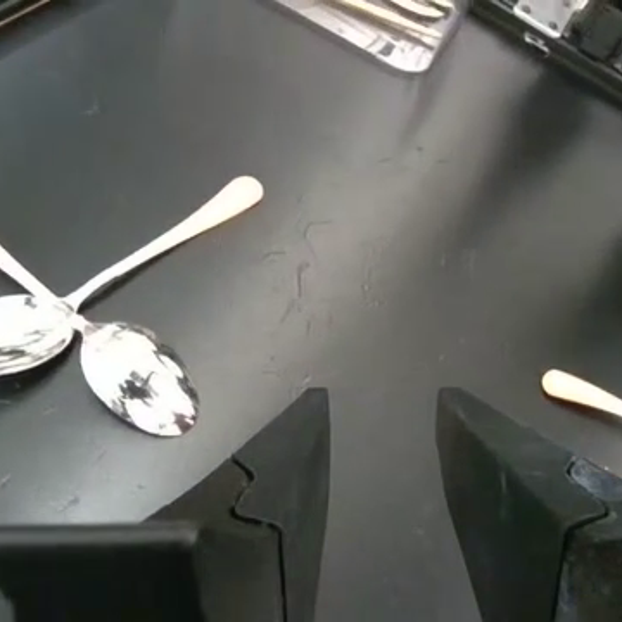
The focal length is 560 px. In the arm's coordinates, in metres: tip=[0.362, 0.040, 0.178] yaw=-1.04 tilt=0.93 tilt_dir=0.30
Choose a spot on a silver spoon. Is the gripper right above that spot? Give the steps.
Silver spoon: pixel (133, 372)
Spot straight below the gripper: (245, 555)
Gap right in the image ≈ -0.063 m
Gap up in the image ≈ 0.079 m
Image right, in the arm's axes = (cos(yaw), sin(yaw)) = (cos(-1.04), sin(-1.04)) = (0.506, -0.862)
Image up, in the arm's axes = (-sin(yaw), cos(yaw)) = (0.862, 0.506)
Move = gap right × image right + gap up × image up = -0.063 × (0.506, -0.862) + 0.079 × (0.862, 0.506) = (0.036, 0.094) m
Goal = tip + move = (0.362, 0.040) + (0.036, 0.094) = (0.398, 0.134) m
Distance to move = √(0.036² + 0.094²) = 0.101 m
Lined up (within 0.02 m)? 0.101 ≥ 0.02, so no
